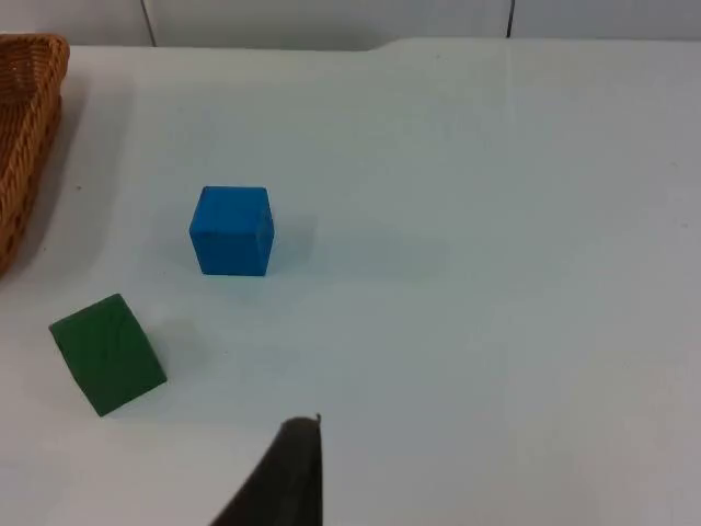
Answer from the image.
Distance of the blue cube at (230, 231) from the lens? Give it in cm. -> roughly 48.2 cm
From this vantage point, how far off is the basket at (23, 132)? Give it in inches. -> roughly 21.3 in
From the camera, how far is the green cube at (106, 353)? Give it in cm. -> roughly 42.0 cm
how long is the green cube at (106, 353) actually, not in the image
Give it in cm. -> roughly 6.8 cm
